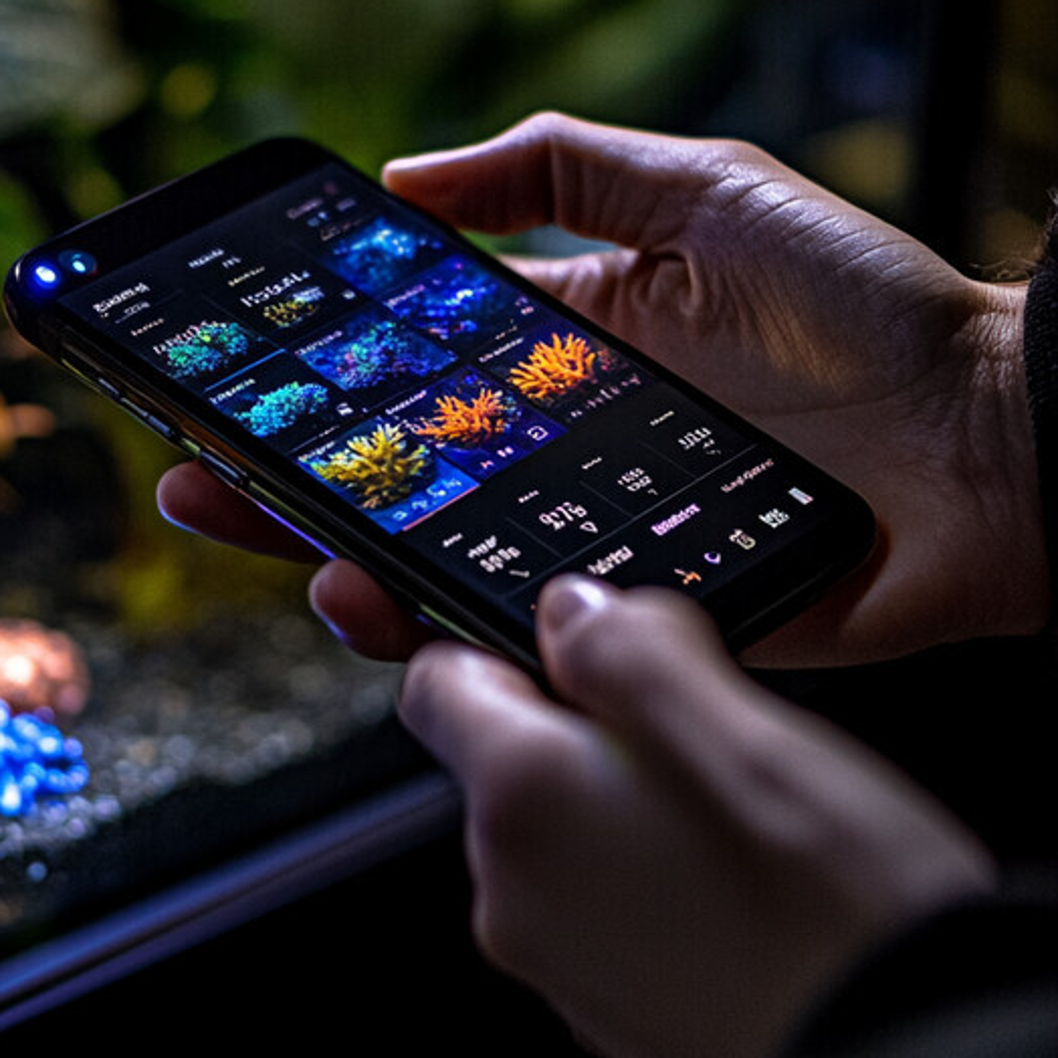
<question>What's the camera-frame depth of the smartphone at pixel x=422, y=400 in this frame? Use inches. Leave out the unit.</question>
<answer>17.3</answer>
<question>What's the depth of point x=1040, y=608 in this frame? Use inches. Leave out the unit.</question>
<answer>17.7</answer>
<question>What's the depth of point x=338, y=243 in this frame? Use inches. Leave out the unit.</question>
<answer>18.2</answer>
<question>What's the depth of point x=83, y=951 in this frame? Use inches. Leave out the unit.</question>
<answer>18.9</answer>
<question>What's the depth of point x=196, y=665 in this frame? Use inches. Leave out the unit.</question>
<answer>23.8</answer>
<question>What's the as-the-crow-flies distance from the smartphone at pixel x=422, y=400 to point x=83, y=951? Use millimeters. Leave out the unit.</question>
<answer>130</answer>
